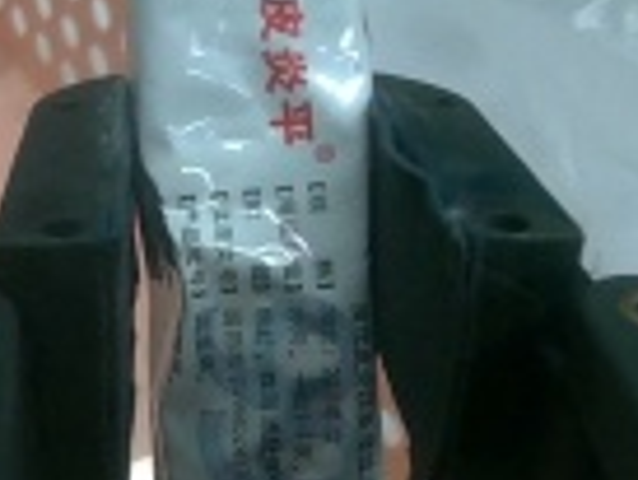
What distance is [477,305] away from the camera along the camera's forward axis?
8.2cm

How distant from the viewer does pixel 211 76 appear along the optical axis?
10.1 centimetres

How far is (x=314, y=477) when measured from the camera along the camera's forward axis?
9.6 centimetres

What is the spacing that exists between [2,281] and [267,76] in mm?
37

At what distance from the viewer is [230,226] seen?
0.10m

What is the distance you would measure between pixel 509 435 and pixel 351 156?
0.03m

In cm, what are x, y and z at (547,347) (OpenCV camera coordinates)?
(1.8, 0.9, 8.4)

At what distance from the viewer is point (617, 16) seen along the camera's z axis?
1.204 ft

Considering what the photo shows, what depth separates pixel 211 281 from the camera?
97 millimetres

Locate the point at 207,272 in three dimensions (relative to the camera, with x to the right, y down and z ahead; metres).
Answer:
(-0.011, 0.003, 0.097)

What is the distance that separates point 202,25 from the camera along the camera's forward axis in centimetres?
10.1

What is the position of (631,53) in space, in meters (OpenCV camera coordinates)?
(0.103, -0.063, 0.354)

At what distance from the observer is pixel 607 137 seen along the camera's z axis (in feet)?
1.07

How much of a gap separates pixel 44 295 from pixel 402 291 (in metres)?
0.03

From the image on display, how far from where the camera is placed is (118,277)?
79mm
